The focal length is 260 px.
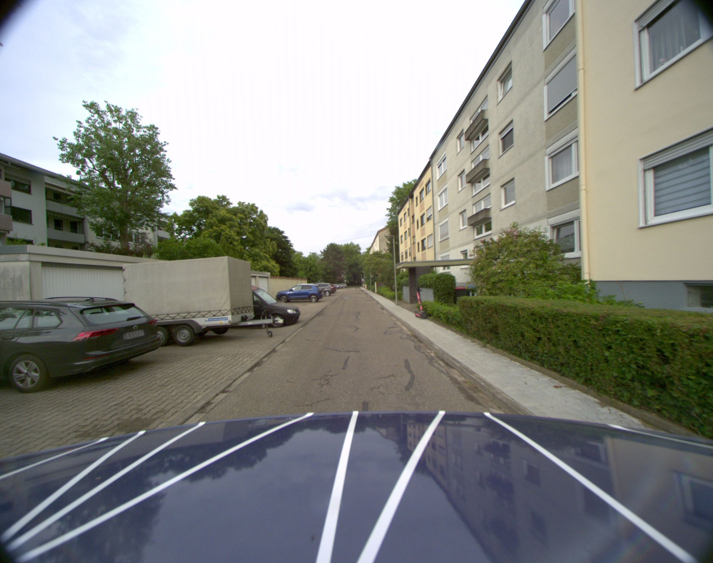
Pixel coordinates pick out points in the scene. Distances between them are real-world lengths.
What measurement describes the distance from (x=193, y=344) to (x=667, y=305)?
10564 millimetres

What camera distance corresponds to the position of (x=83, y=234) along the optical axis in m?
28.0

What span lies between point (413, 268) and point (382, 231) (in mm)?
42971

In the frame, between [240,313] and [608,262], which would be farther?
[240,313]

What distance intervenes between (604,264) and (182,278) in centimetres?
1065

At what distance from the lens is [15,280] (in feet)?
20.5

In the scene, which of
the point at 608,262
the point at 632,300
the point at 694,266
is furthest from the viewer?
the point at 608,262

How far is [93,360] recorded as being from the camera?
13.9 ft

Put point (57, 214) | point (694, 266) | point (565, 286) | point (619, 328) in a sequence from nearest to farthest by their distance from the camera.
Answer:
point (619, 328) < point (694, 266) < point (565, 286) < point (57, 214)

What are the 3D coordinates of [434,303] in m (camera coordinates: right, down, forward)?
(3.03, 0.86, 9.94)

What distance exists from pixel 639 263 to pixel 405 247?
34.1m

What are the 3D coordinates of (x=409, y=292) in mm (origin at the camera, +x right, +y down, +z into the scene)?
(3411, 697, 16688)

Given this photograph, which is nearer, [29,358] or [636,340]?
[636,340]

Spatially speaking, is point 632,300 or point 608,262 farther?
point 608,262

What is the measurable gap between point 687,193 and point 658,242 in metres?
0.87

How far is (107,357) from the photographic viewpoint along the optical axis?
4444 mm

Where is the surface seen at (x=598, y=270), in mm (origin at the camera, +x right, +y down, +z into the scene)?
(5633, -252, 5983)

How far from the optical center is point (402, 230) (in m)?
40.2

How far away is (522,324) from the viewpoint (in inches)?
157

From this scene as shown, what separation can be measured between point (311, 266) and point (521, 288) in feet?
230

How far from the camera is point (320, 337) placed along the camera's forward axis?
820 cm

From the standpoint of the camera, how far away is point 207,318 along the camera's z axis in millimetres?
7176

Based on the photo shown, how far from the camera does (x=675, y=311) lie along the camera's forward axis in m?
4.56
